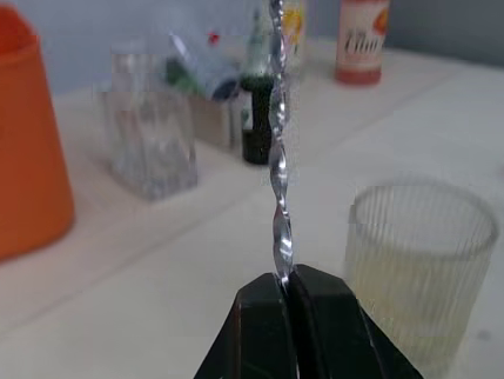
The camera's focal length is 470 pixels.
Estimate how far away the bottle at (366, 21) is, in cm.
63.7
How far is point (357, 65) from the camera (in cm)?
61.3
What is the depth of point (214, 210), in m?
0.417
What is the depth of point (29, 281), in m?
0.350
